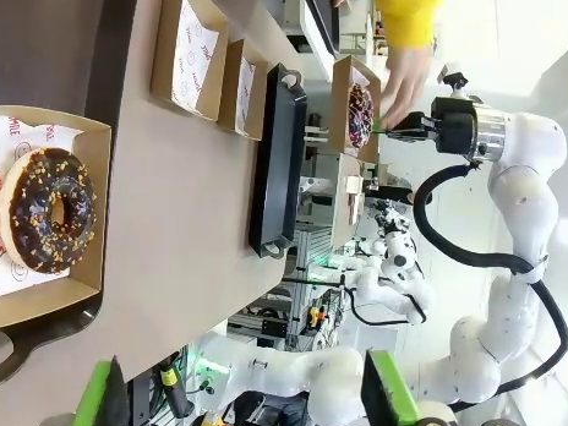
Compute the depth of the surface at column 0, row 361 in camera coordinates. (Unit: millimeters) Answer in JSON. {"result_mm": 272}
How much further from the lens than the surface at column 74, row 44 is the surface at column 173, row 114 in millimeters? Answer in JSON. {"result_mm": 186}
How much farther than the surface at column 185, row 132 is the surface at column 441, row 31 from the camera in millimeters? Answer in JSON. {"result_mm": 3740}
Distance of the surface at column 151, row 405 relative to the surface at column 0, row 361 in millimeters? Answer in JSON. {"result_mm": 613}
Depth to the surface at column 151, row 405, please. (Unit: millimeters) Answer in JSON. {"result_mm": 814}
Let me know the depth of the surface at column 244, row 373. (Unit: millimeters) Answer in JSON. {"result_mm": 1003}
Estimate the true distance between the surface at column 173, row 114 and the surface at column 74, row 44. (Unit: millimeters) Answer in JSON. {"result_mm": 193}
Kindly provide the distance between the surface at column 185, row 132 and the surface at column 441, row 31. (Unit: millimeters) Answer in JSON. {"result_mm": 4552}
